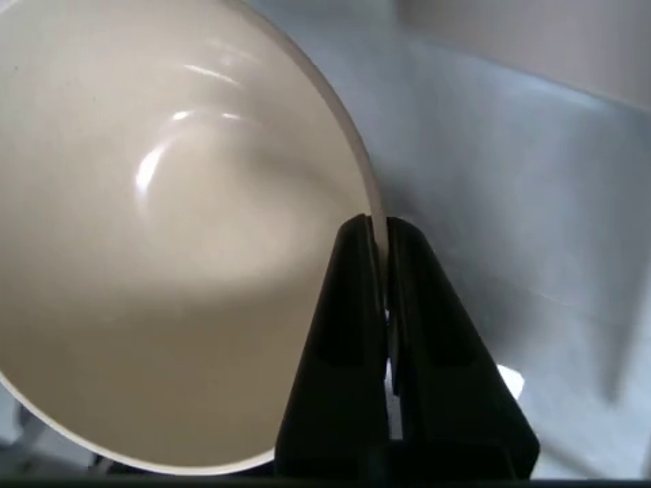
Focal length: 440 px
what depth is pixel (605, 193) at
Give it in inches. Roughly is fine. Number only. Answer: 22
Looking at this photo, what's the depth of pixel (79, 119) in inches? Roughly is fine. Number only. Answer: 7
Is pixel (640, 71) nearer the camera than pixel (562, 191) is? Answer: Yes
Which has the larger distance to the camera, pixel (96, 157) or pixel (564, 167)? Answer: pixel (564, 167)
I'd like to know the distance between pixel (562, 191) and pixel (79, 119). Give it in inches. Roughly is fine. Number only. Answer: 22
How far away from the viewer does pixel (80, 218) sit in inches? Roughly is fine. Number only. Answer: 7
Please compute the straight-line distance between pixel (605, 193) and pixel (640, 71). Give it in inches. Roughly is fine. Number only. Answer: 7
